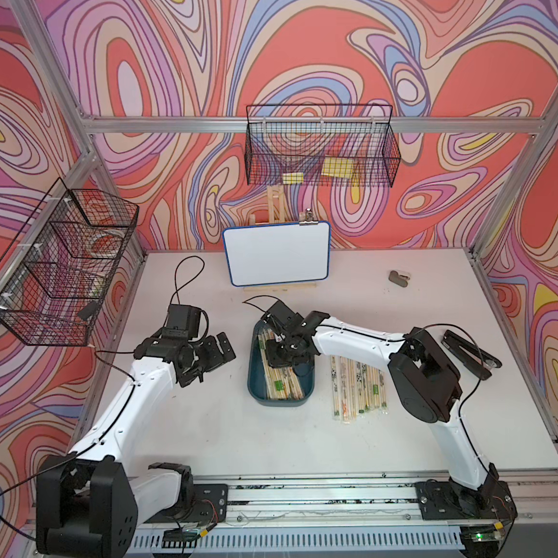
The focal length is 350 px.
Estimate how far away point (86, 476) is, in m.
0.429
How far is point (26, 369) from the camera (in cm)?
74.7
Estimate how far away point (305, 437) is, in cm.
83.8
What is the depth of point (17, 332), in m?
0.666
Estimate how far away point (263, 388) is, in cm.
90.1
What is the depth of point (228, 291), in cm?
107.8
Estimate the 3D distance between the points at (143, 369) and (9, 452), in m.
0.413
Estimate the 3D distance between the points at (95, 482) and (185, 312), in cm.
32.1
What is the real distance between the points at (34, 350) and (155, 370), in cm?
42.4
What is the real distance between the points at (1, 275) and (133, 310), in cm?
42.5
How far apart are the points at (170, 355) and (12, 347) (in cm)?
38.5
